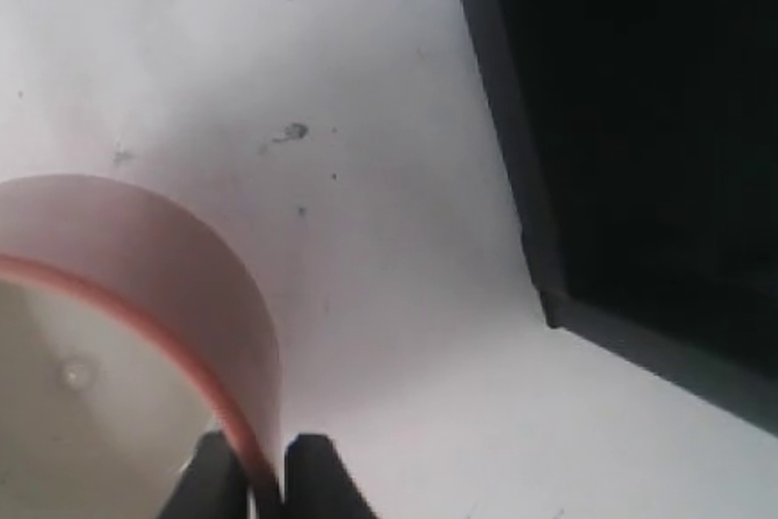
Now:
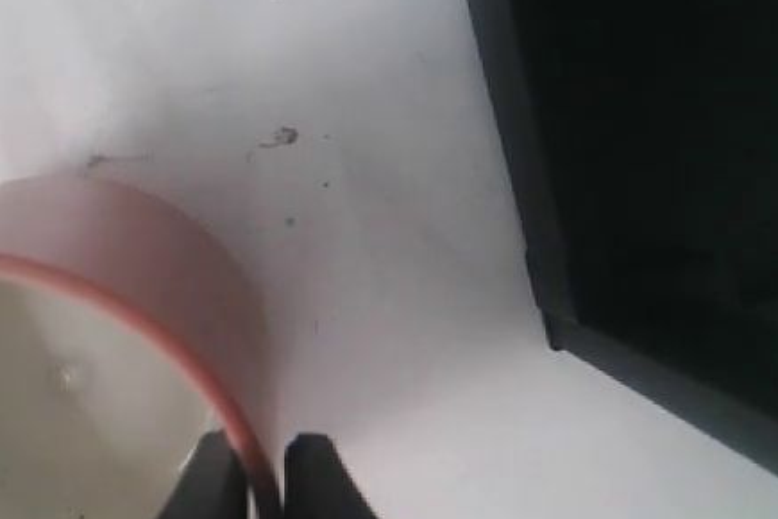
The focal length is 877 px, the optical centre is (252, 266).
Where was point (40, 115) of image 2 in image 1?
[66, 115]
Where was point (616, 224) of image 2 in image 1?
[605, 204]
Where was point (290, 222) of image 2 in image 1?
[300, 211]
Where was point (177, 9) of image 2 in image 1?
[192, 15]
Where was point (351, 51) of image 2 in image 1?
[354, 50]
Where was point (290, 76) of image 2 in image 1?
[298, 74]
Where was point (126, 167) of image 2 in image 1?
[146, 162]
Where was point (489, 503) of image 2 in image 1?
[494, 474]
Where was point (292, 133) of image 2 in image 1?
[302, 128]
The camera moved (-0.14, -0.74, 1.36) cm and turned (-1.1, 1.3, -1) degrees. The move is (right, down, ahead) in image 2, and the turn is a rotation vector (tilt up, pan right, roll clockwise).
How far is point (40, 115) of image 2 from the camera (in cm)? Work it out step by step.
Same point in image 1: (66, 115)
Lens distortion: small
Without the rotation = (66, 115) rotated by (1.1, -1.3, 1) degrees = (47, 93)
Disparity in y = 93 - 115 = -22 px
Pixels from centre = 93 - 266 = -173 px
Depth = (focal length * move down - pixels from centre * move ahead) / disparity = (877 * (-0.74) - (-173) * 1.36) / (-22) = (-648.98 - (-235.28)) / (-22) = -413.7 / (-22) = 18.8 cm
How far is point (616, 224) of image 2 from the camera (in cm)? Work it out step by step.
Same point in image 1: (605, 204)
Lens distortion: small
Without the rotation = (605, 204) rotated by (1.1, -1.3, 1) degrees = (584, 194)
Disparity in x = 584 - 616 = -32 px
Pixels from centre = 584 - 252 = 332 px
Depth = (focal length * move right - pixels from centre * move ahead) / disparity = (877 * (-0.14) - 332 * 1.36) / (-32) = (-122.78 - 451.52) / (-32) = -574.3 / (-32) = 17.9 cm
